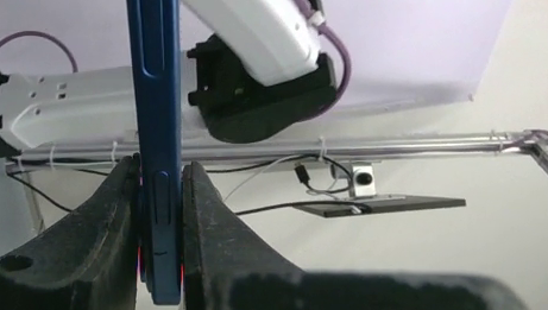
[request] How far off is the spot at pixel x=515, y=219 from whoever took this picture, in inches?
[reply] 54.0 inches
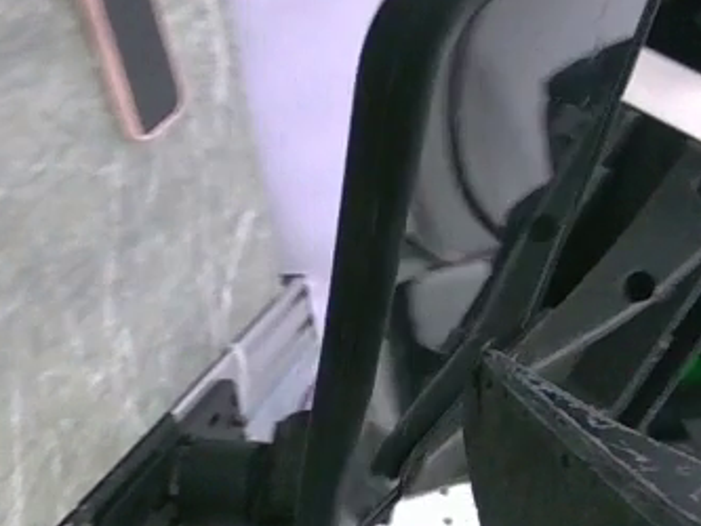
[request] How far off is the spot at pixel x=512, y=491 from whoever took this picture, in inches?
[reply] 4.9 inches
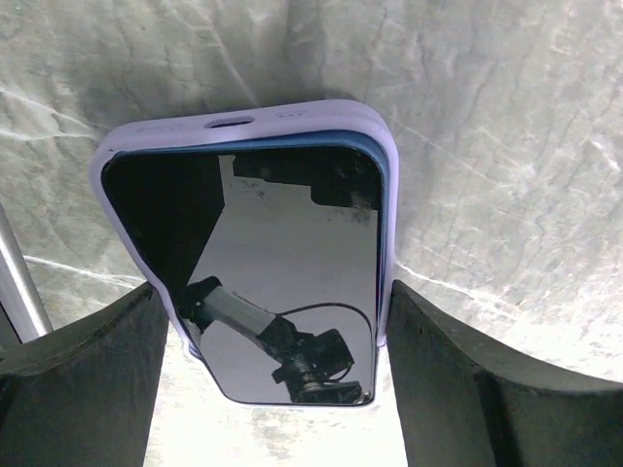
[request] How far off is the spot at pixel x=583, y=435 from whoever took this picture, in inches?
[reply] 2.0 inches
